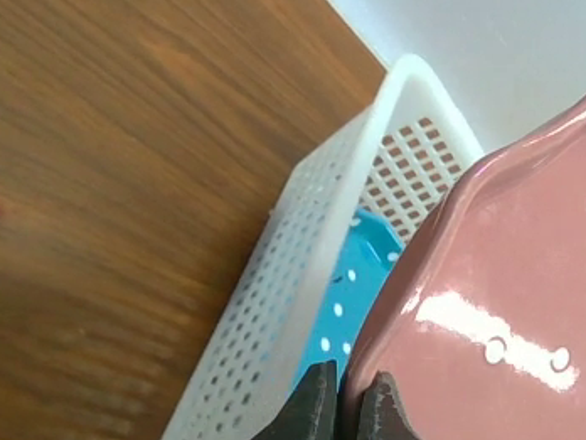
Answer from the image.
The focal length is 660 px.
Q: depth of point [68, 338]
Answer in cm. Leave out the unit.
A: 29.5
Q: How far is point [396, 145] from point [213, 201] (cm)? Leave out the unit.
A: 12.8
Q: So is point [396, 145] further from the camera than 80 centimeters, would you say? Yes or no?
A: no
Q: depth from camera for point [14, 439]
Answer in cm. Leave out the unit.
A: 26.6
Q: Point [213, 201] is further than point [79, 162] by how much (cm)? Leave out the unit.
A: 6.0
